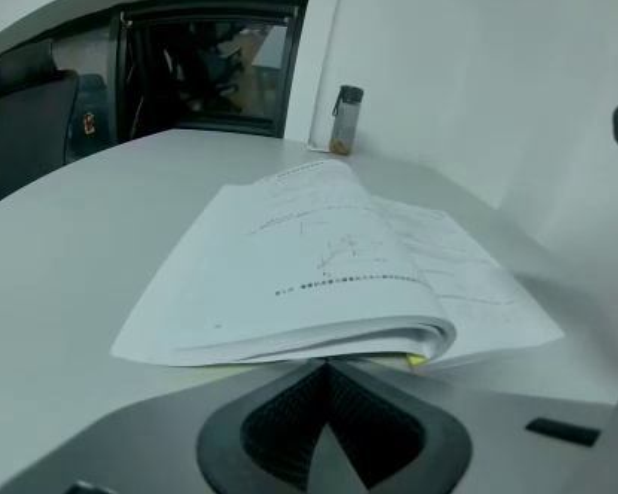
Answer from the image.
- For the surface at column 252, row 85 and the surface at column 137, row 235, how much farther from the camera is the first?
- 34in more distance.
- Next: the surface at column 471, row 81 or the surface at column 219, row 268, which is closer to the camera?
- Should be the surface at column 219, row 268.
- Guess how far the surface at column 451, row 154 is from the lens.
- Roughly 27in.
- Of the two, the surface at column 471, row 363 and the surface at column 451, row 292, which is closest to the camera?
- The surface at column 471, row 363 is the nearer one.
